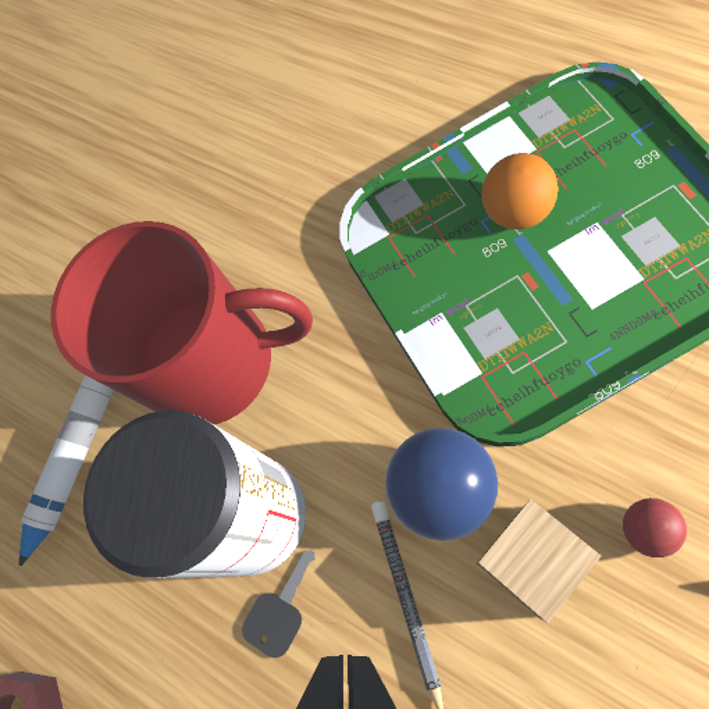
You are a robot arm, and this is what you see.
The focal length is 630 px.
jaw alignment to the ball seen at <441, 484> - Right: 1.8 inches / up: 0.2 inches
L/R of the key seen at <277, 616> w.r.t. gripper - Left
gripper translation to the mug seen at <156, 312> - Left: 4.6 inches / up: 3.3 inches / forward: 9.9 inches
Euclidean distance to the can seen at <189, 501> from fingertips - 4.4 inches
claw tip to the ball seen at <654, 527> distance - 8.2 inches
